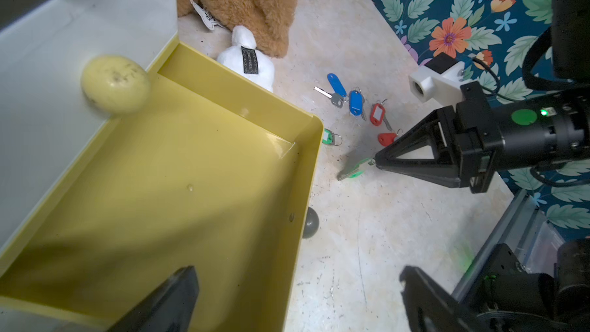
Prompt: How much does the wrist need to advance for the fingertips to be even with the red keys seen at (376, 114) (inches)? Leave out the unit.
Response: 12.3

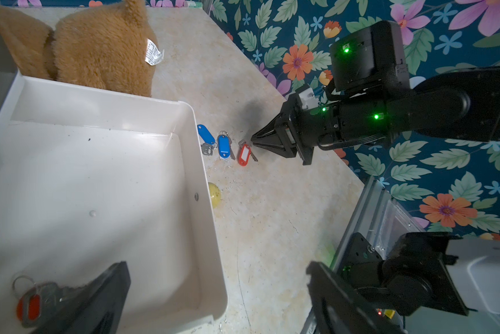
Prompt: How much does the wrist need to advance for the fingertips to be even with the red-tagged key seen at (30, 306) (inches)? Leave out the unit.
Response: 0.7

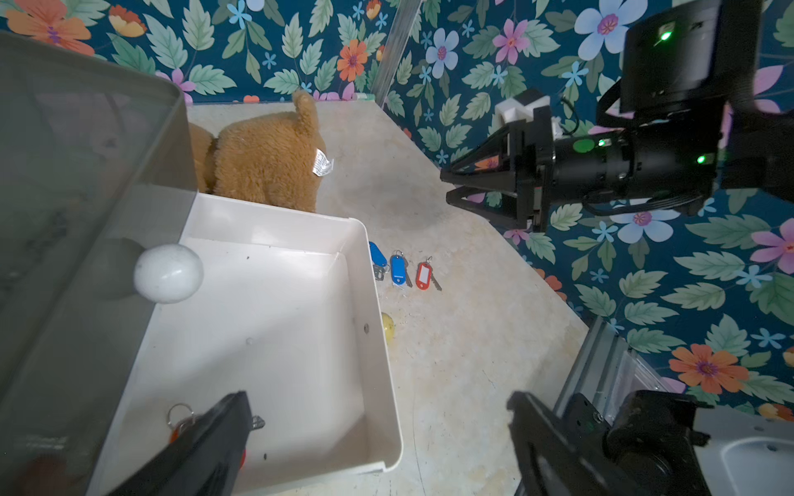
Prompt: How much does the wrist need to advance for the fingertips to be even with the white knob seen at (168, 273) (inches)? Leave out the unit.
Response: 2.0

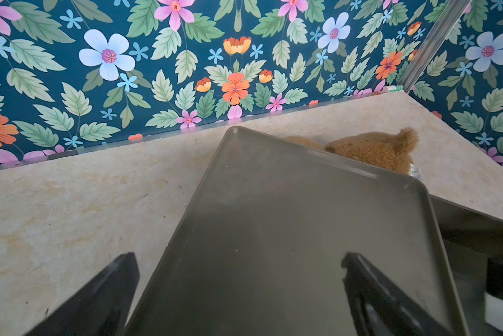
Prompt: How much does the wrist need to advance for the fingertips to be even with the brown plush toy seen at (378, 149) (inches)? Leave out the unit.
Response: 9.7

